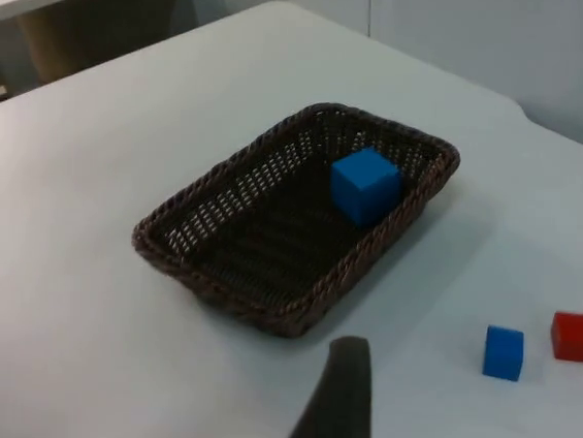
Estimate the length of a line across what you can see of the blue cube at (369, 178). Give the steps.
True span ~ 6.7 cm
Opposite edges: (340, 208), (388, 161)
Span in the image = sqrt((388 - 340)**2 + (208 - 161)**2) = 67 px
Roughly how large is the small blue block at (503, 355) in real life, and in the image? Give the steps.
True span ~ 3.8 cm
Opposite edges: (500, 377), (507, 328)
Span in the image = sqrt((507 - 500)**2 + (377 - 328)**2) = 49 px
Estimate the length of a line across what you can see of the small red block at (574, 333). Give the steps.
True span ~ 3.8 cm
Opposite edges: (572, 361), (576, 315)
Span in the image = sqrt((576 - 572)**2 + (361 - 315)**2) = 46 px
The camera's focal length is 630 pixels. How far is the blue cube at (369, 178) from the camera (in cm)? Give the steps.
Distance from the camera = focal length * true span / span in the image = 630 * 6.7 / 67 = 63.0 cm
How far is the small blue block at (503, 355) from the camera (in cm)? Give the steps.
Distance from the camera = focal length * true span / span in the image = 630 * 3.8 / 49 = 48.9 cm
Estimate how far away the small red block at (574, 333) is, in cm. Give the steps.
Distance from the camera = focal length * true span / span in the image = 630 * 3.8 / 46 = 52.0 cm
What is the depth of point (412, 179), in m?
0.670
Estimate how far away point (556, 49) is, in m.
0.748
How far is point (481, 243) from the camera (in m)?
0.629
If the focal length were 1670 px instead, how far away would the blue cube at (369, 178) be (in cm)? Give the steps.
Distance from the camera = focal length * true span / span in the image = 1670 * 6.7 / 67 = 167.0 cm
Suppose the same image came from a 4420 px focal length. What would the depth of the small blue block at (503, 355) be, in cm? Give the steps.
Distance from the camera = focal length * true span / span in the image = 4420 * 3.8 / 49 = 342.8 cm
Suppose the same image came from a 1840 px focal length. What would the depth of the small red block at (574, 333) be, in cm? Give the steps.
Distance from the camera = focal length * true span / span in the image = 1840 * 3.8 / 46 = 152.0 cm
